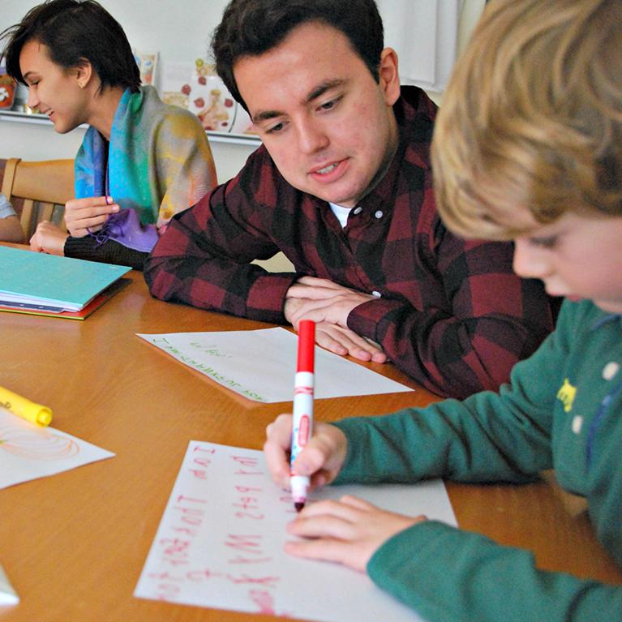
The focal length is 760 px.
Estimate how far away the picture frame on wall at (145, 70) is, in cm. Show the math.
Edge pixels: (146, 53), (146, 84)
Physical size ≈ 11.7 cm
Apparent size = 84 − 53 = 31 px
Distance = focal length × physical size ÷ apparent size = 760 × 11.7 ÷ 31 = 286.8 cm
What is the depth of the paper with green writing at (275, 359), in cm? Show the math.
Edge pixels: (139, 334), (411, 390)
Physical size ≈ 37.5 cm
Apparent size = √((411 − 139)² + (390 − 334)²) = 278 px
Distance = focal length × physical size ÷ apparent size = 760 × 37.5 ÷ 278 = 102.5 cm
